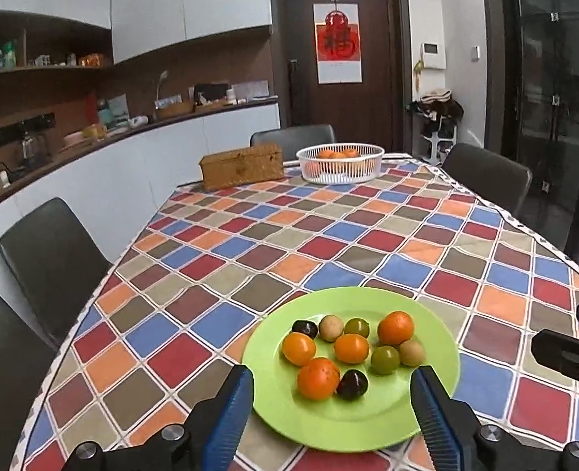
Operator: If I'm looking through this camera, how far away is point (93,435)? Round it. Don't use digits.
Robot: Twenty-five centimetres.
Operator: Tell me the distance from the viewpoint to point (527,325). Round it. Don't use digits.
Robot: Thirty centimetres.
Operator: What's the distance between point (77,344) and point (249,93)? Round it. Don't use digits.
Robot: One hundred ninety-six centimetres.
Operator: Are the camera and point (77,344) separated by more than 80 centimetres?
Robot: Nope.
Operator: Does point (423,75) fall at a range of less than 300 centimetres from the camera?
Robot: Yep.
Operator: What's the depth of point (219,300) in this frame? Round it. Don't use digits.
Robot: Forty-four centimetres.
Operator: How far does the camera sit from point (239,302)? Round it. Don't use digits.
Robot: Forty-three centimetres.
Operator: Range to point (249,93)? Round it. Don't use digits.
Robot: Two hundred centimetres.
